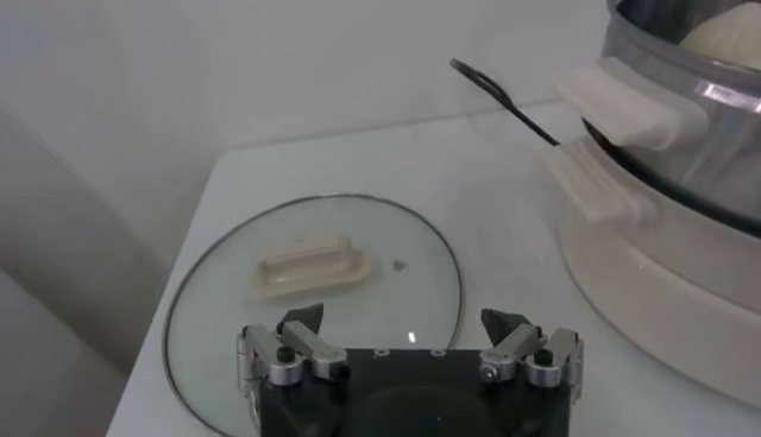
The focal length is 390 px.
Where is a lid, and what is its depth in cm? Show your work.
Position in the image: (392, 310)
Edge pixels: (165, 366), (442, 240)
Size in pixels = √((442 − 165)² + (366 − 240)²) = 304 px
Physical size ≈ 27.8 cm
Distance from the camera = focal length × physical size / size in pixels = 390 × 27.8 / 304 = 35.7 cm
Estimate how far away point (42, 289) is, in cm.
70.8
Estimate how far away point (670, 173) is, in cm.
22.1
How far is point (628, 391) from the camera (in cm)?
28.2
